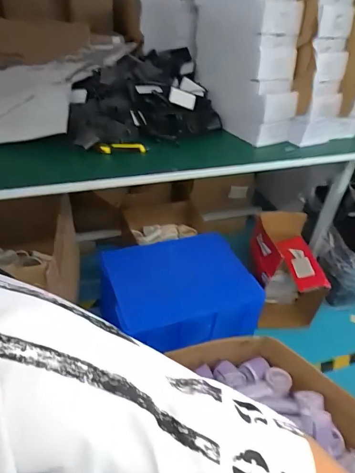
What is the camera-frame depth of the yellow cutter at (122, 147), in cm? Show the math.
Edges: (97, 149), (146, 148)
True size across the view ≈ 14.4 cm
Size in pixels = √((146 - 97)² + (149 - 148)²) = 49 px
Focal length ≈ 360 px
Depth = focal length · true size / size in pixels = 360 · 14.4 / 49 = 105.8 cm
